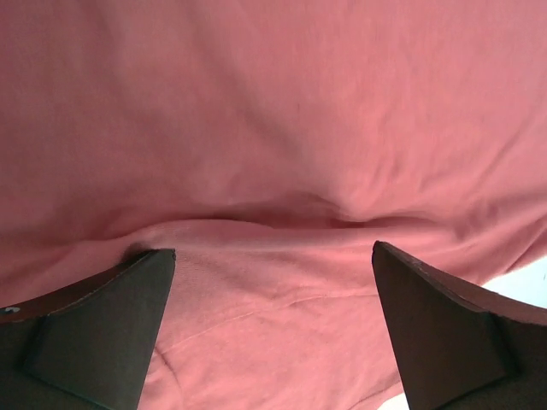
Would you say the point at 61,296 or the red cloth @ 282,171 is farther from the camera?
red cloth @ 282,171
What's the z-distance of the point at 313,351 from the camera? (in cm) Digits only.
21
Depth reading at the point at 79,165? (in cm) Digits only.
12
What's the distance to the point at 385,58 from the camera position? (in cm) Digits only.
15
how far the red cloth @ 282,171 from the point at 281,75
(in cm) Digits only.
4
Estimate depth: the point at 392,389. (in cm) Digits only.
27
